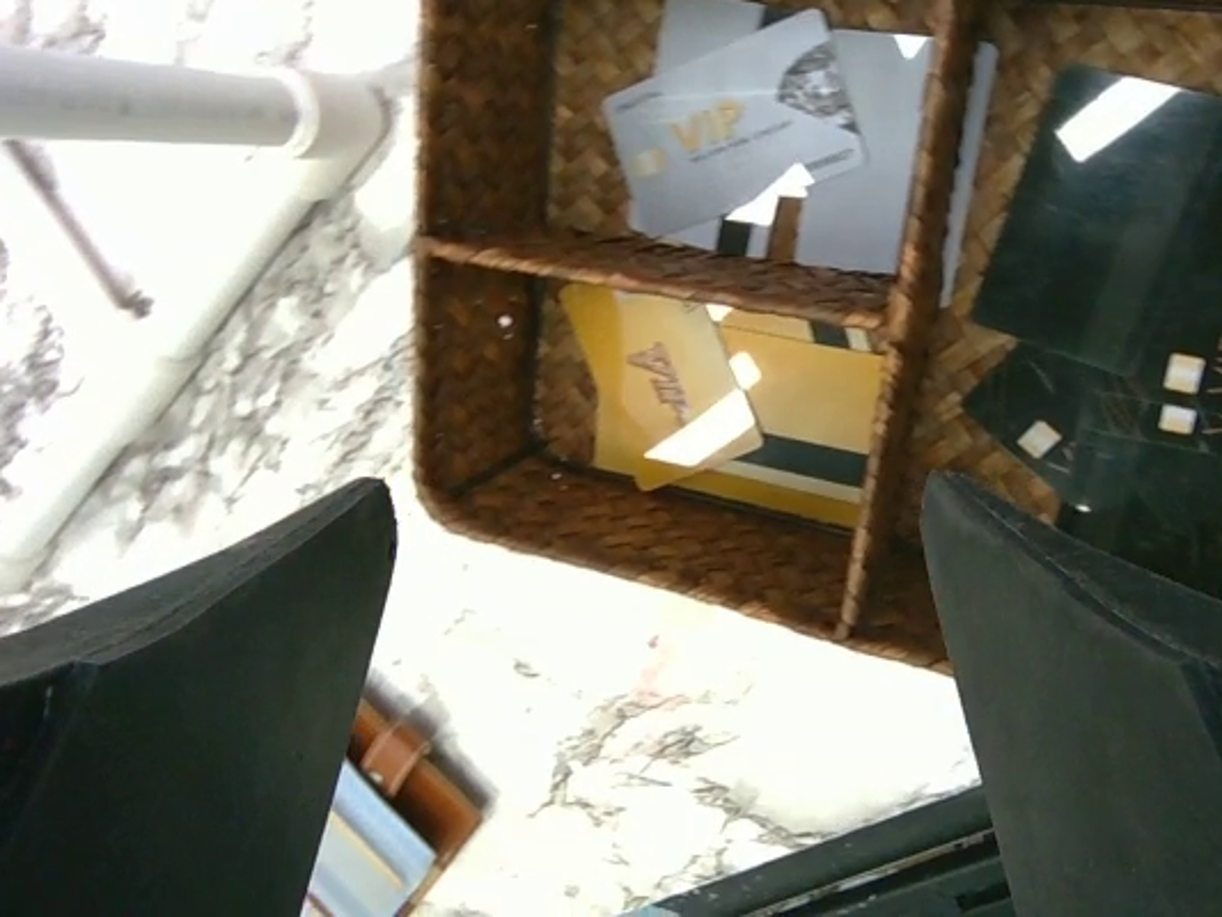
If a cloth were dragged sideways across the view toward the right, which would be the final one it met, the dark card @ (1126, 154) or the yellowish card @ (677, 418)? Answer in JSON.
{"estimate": "the dark card"}
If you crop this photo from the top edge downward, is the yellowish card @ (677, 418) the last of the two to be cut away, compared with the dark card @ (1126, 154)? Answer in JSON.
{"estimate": "yes"}
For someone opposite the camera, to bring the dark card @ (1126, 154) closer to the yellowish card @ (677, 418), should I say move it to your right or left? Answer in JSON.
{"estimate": "right"}
